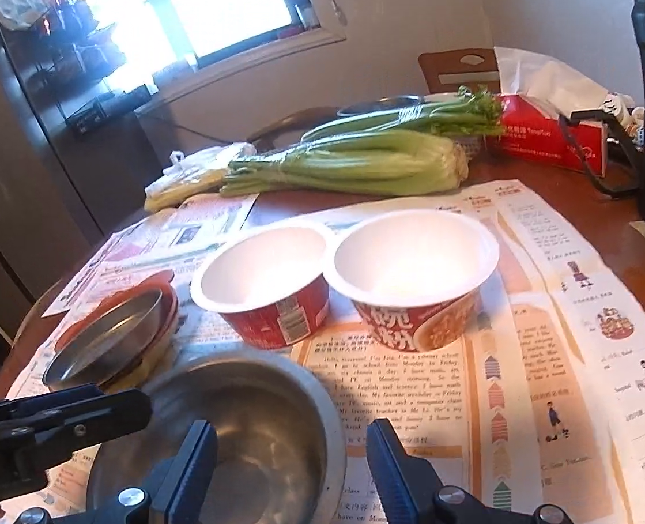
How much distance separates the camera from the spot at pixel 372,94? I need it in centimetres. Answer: 133.2 centimetres
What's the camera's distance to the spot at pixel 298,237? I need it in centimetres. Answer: 28.0 centimetres
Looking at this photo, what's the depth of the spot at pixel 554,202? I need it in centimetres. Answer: 32.1 centimetres
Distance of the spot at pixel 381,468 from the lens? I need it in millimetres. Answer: 87 millimetres
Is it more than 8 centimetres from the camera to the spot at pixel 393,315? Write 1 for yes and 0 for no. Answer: 1
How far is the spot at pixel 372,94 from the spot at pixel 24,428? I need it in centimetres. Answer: 149.5 centimetres
